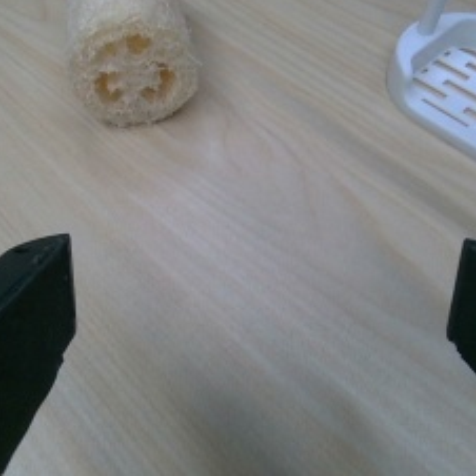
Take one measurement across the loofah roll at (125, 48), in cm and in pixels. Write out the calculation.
True span ≈ 4.2 cm
Edges: (70, 48), (190, 48)
Span in pixels = 190 - 70 = 120 px
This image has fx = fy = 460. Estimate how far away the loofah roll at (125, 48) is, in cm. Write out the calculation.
Distance = focal length × true span / span in pixels = 460 × 4.2 / 120 = 16.1 cm
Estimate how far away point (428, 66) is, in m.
0.208
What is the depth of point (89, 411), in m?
0.132
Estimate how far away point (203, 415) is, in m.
0.131
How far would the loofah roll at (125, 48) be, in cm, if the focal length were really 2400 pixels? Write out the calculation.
Distance = focal length × true span / span in pixels = 2400 × 4.2 / 120 = 84.0 cm
